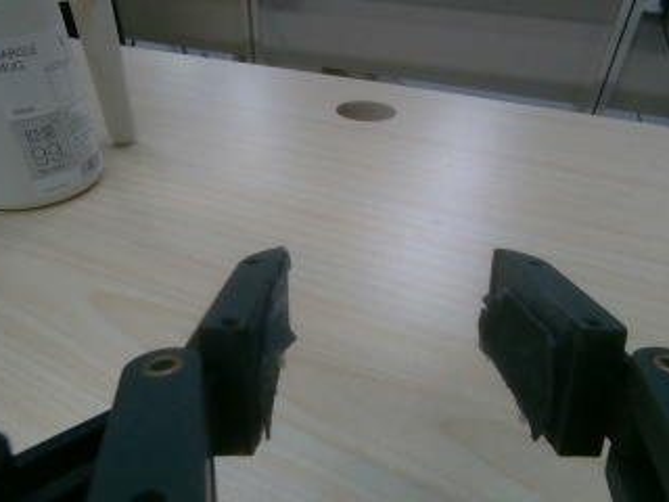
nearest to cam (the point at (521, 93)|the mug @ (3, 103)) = mug @ (3, 103)
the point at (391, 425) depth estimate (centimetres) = 14.4
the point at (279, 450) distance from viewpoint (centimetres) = 13.7
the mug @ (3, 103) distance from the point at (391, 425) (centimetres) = 21.6
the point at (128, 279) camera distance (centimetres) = 20.0
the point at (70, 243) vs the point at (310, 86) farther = point at (310, 86)
